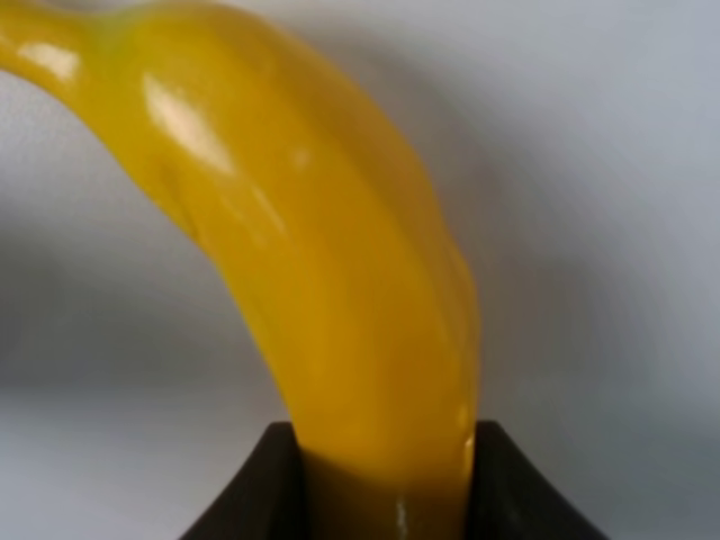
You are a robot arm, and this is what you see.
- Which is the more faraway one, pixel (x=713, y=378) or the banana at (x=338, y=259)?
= pixel (x=713, y=378)
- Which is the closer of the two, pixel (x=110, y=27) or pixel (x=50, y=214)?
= pixel (x=110, y=27)
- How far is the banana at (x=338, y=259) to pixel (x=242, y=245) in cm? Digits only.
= 1.3
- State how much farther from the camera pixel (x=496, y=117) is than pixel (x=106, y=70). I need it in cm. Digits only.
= 2.5
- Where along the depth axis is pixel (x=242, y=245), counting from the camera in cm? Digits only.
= 8.7
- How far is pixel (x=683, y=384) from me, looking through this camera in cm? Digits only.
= 13.2
